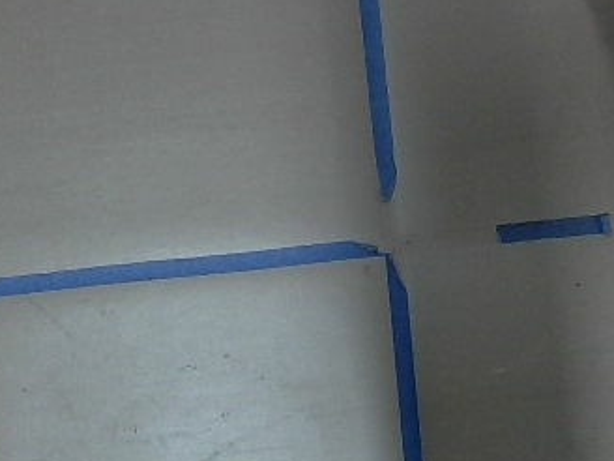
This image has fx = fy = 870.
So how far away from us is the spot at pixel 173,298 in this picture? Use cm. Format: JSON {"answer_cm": 47.1}
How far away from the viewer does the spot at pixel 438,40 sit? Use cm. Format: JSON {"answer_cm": 45.4}
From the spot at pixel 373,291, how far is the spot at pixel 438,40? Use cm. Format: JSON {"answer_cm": 13.6}
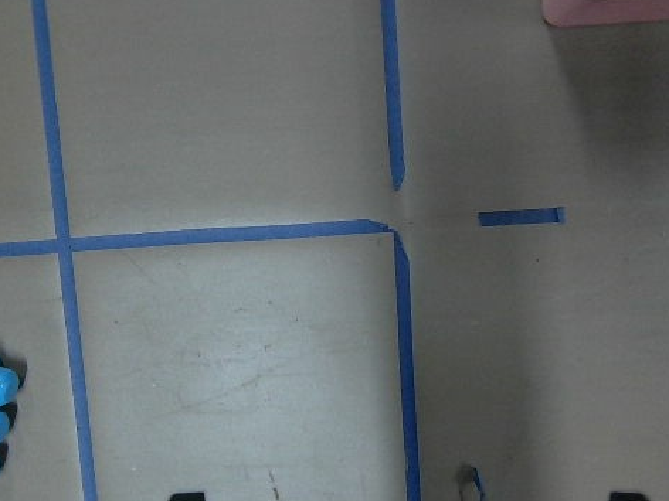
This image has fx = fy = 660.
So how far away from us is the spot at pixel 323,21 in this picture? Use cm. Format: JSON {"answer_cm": 45.6}
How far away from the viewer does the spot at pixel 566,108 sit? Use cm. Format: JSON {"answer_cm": 45.3}
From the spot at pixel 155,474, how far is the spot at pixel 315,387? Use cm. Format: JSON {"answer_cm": 13.7}
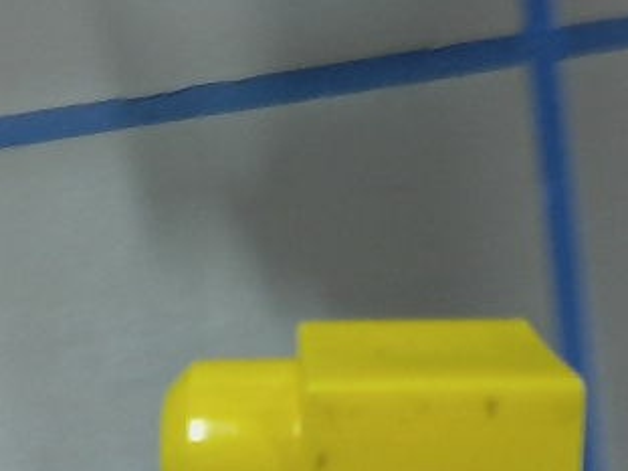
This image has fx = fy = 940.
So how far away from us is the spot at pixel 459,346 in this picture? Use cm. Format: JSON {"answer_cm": 13.7}
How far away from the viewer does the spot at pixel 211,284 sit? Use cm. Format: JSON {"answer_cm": 29.2}
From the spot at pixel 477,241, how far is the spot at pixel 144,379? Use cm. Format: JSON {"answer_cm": 11.3}
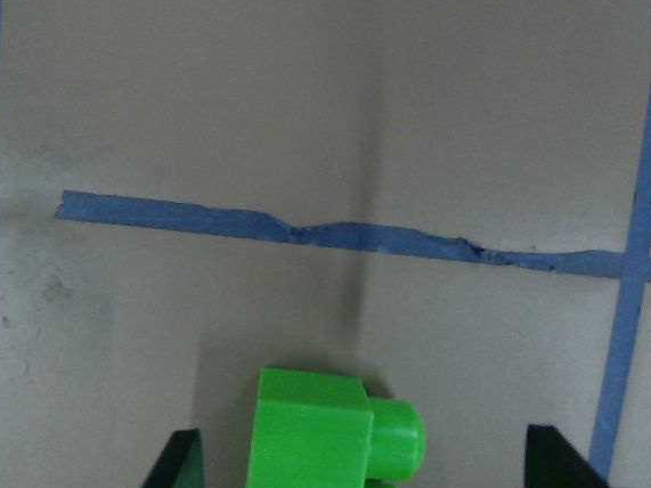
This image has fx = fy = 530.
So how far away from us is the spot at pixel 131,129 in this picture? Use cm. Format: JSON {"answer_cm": 18.3}
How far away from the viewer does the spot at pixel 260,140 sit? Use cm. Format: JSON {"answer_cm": 18.7}
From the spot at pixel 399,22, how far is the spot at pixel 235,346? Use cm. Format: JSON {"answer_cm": 12.9}
